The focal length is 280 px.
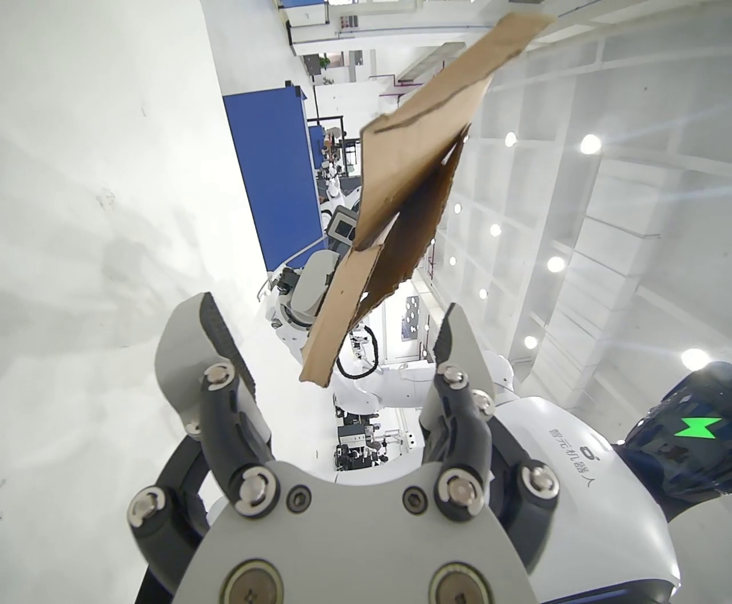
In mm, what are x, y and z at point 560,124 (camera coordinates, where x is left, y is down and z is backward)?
(-3639, -3283, -4590)

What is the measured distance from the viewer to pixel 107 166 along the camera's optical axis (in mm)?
237

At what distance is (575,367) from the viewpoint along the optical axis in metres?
5.181

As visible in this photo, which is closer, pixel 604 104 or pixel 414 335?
pixel 604 104

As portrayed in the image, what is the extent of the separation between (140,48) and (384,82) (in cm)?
827.5

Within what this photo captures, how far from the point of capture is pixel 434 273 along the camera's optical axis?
27.141 feet

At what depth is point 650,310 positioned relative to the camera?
4022mm

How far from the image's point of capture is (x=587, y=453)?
32.7cm

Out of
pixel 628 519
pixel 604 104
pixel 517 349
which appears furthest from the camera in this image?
pixel 517 349

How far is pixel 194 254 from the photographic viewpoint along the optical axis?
0.376 meters

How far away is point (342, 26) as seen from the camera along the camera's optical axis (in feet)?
16.566

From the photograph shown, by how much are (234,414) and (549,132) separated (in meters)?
6.833

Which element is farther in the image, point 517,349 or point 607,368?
point 517,349

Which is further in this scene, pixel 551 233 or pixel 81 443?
pixel 551 233

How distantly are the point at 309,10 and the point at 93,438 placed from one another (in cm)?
718.2

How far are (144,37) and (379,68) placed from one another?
8.259 meters

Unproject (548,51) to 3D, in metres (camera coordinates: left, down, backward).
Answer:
(-3.402, -4.580, -4.405)

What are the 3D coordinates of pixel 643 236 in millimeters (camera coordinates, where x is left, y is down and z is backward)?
(-4376, -1111, -3869)

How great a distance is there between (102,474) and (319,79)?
27.500ft

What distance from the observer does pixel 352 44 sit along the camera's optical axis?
5271 millimetres

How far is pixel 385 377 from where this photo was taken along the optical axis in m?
0.570

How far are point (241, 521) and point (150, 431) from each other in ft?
0.918

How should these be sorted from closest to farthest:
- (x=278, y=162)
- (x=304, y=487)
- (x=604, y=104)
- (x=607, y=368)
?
(x=304, y=487)
(x=278, y=162)
(x=604, y=104)
(x=607, y=368)
